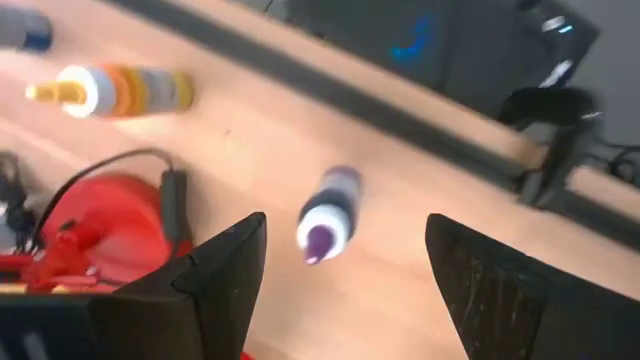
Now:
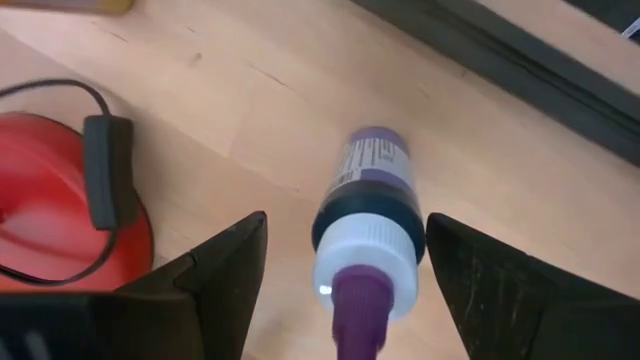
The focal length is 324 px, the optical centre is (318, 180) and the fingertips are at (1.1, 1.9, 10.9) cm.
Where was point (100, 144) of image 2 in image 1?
[170, 187]
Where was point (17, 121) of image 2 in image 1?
[112, 179]
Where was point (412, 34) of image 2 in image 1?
[354, 115]
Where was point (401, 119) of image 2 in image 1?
[352, 162]
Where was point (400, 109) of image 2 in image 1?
[351, 156]
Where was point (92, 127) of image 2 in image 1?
[167, 178]
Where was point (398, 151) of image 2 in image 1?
[352, 181]
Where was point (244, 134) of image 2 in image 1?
[257, 178]
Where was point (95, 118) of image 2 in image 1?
[165, 172]
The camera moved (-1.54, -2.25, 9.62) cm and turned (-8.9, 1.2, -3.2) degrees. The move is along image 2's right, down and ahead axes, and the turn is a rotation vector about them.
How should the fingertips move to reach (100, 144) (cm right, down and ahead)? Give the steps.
Same point in image 1: (170, 187)
Lens distortion: small
Corrected for the turn = (170, 187) rotated by (8.9, -1.2, 3.2) degrees = (161, 128)
Parallax in x = 161 − 100 = 61 px
Pixels from centre = 161 − 318 = -157 px
Depth = (focal length × move right − pixels from centre × move ahead) / parallax = (324 × (-1.54) − (-157) × 9.62) / 61 = (-498.96 − (-1510.34)) / 61 = 1011.38 / 61 = 16.6 cm
Right of the camera = (x − centre x) × depth / focal length = (100 − 318) × 16.6 / 324 = -11.2 cm
Down from the camera = (y − centre y) × depth / focal length = (144 − 180) × 16.6 / 324 = -1.8 cm
Offset = (right, down, depth) − fingertips = (-11.2, -1.8, 16.6) − (1.1, 1.9, 10.9) = (-12.3, -3.7, 5.7) cm
Is that point where the fingertips would close? no
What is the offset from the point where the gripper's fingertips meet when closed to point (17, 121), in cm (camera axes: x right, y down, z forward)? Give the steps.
Same point in image 1: (112, 179)
Lens distortion: small
Corrected for the turn = (112, 179) rotated by (8.9, -1.2, 3.2) degrees = (101, 116)
Parallax in x = 101 − 17 = 84 px
Pixels from centre = 101 − 318 = -217 px
Depth = (focal length × move right − pixels from centre × move ahead) / parallax = (324 × (-1.54) − (-217) × 9.62) / 84 = (-498.96 − (-2087.54)) / 84 = 1588.58 / 84 = 18.9 cm
Right of the camera ≈ -17.8 cm
Down from the camera ≈ -3.5 cm
Offset = (right, down, depth) − fingertips = (-17.8, -3.5, 18.9) − (1.1, 1.9, 10.9) = (-18.9, -5.4, 8.0) cm
Is that point where the fingertips would close? no
